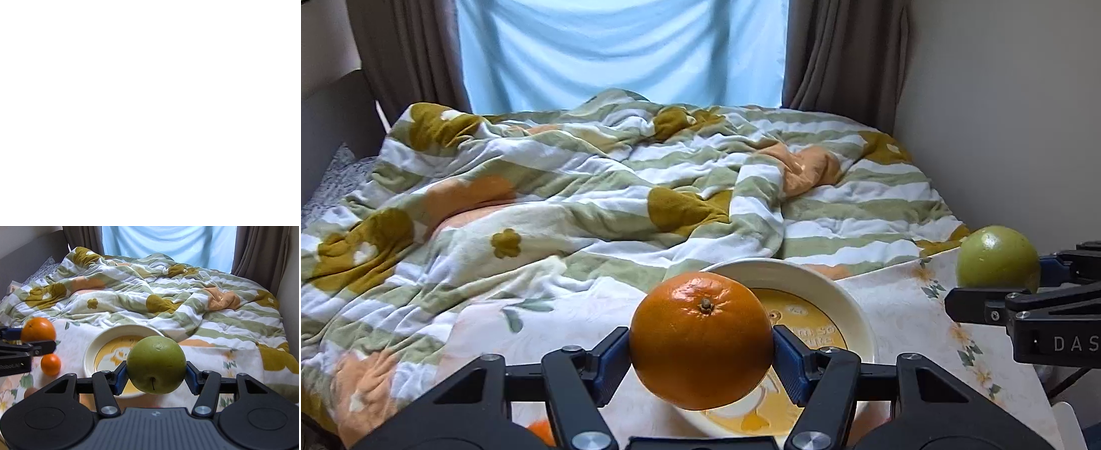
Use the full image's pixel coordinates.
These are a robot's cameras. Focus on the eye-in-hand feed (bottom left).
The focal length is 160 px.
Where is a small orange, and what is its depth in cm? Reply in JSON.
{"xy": [51, 364], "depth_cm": 30.8}
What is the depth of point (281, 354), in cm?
43.8
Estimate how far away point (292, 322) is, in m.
0.747
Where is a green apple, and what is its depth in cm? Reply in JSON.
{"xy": [156, 364], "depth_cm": 10.9}
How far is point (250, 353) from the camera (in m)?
0.351
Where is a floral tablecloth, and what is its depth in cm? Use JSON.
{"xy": [234, 364], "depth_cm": 34.6}
